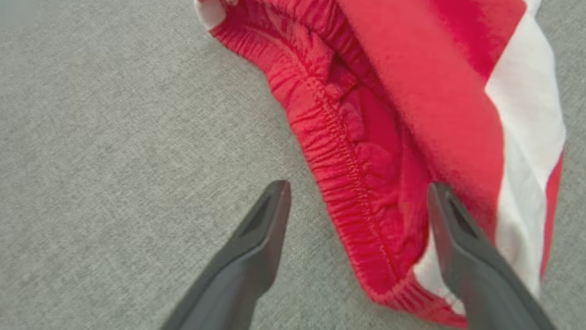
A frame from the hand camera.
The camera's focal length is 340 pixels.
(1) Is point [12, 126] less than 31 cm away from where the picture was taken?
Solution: Yes
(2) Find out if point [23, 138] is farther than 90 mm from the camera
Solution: Yes
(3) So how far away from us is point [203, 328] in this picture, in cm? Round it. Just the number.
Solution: 7
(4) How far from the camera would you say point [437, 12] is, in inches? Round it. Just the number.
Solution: 5
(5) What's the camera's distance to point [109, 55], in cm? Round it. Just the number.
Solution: 21
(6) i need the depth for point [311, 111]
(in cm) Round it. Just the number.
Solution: 13
